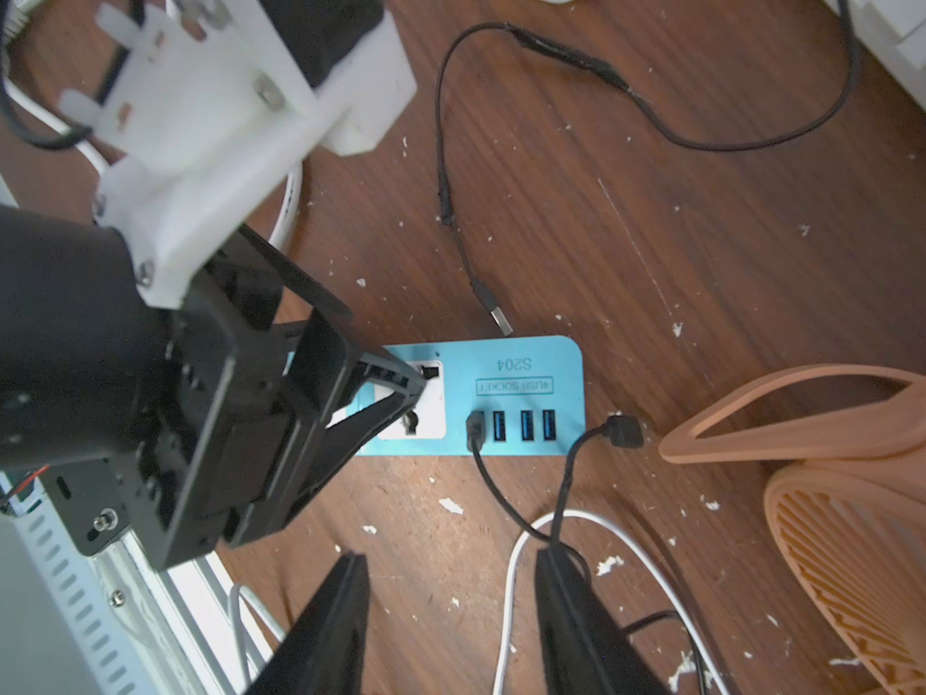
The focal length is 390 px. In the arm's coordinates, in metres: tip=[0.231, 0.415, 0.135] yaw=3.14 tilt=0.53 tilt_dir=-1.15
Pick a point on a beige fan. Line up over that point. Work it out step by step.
Beige fan: pixel (870, 512)
Going straight down, the gripper lands at: (474, 474)
Gap right in the image ≈ 0.109 m
Gap up in the image ≈ 0.012 m, after correcting for the viewing angle (in raw pixels, the point is below the landing spot)
Image right, in the arm's axes = (cos(yaw), sin(yaw)) = (cos(3.14), sin(3.14)) = (-1.000, 0.002)
Image up, in the arm's axes = (-sin(yaw), cos(yaw)) = (-0.002, -1.000)
Move = gap right · image right + gap up · image up = 0.109 · (-1.000, 0.002) + 0.012 · (-0.002, -1.000) = (-0.109, -0.012) m
Goal = tip + move = (0.231, 0.415) + (-0.109, -0.012) = (0.122, 0.403) m
Distance to move = √((-0.109)² + (-0.012)²) = 0.110 m
Already lined up (within 0.02 m)? 0.110 ≥ 0.02, so no
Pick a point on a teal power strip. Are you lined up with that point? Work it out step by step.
Teal power strip: pixel (511, 377)
Going straight down, the gripper lands at: (474, 474)
Gap right in the image ≈ 0.017 m
Gap up in the image ≈ 0.041 m
Image right, in the arm's axes = (cos(yaw), sin(yaw)) = (cos(3.14), sin(3.14)) = (-1.000, 0.002)
Image up, in the arm's axes = (-sin(yaw), cos(yaw)) = (-0.002, -1.000)
Move = gap right · image right + gap up · image up = 0.017 · (-1.000, 0.002) + 0.041 · (-0.002, -1.000) = (-0.017, -0.041) m
Goal = tip + move = (0.231, 0.415) + (-0.017, -0.041) = (0.214, 0.374) m
Distance to move = √((-0.017)² + (-0.041)²) = 0.044 m
Lined up (within 0.02 m)? 0.044 ≥ 0.02, so no
